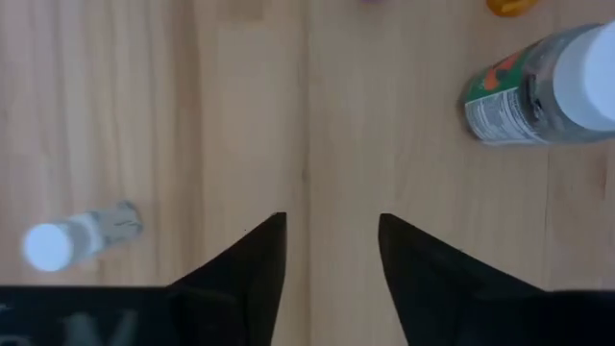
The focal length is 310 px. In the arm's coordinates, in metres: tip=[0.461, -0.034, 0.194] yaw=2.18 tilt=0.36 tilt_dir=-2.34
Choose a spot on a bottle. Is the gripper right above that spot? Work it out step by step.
Bottle: pixel (539, 100)
Spot straight below the gripper: (335, 199)
Error right in the image ~ 0.107 m
Error up in the image ~ 0.058 m
Image right, in the arm's axes = (cos(yaw), sin(yaw)) = (cos(2.18), sin(2.18)) = (-0.572, 0.820)
Image up, in the arm's axes = (-sin(yaw), cos(yaw)) = (-0.820, -0.572)
Move = error right * image right + error up * image up = 0.107 * (-0.572, 0.820) + 0.058 * (-0.820, -0.572) = (-0.109, 0.055) m
Target = tip + move = (0.461, -0.034) + (-0.109, 0.055) = (0.352, 0.021) m
Distance to move = sqrt((-0.109)**2 + 0.055**2) = 0.122 m
Lined up (within 0.02 m)? 0.122 >= 0.02, so no
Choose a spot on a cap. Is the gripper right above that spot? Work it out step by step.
Cap: pixel (583, 76)
Spot straight below the gripper: (335, 199)
Error right in the image ~ 0.112 m
Error up in the image ~ 0.063 m
Image right, in the arm's axes = (cos(yaw), sin(yaw)) = (cos(2.18), sin(2.18)) = (-0.572, 0.820)
Image up, in the arm's axes = (-sin(yaw), cos(yaw)) = (-0.820, -0.572)
Move = error right * image right + error up * image up = 0.112 * (-0.572, 0.820) + 0.063 * (-0.820, -0.572) = (-0.116, 0.056) m
Target = tip + move = (0.461, -0.034) + (-0.116, 0.056) = (0.345, 0.022) m
Distance to move = sqrt((-0.116)**2 + 0.056**2) = 0.129 m
Lined up (within 0.02 m)? 0.129 >= 0.02, so no
